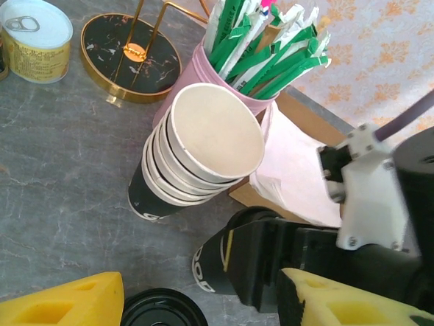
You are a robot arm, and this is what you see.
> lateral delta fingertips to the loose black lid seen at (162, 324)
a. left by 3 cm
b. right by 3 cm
a
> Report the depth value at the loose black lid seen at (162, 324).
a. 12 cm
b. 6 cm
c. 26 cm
c
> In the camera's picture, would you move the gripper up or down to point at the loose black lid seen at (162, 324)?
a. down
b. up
a
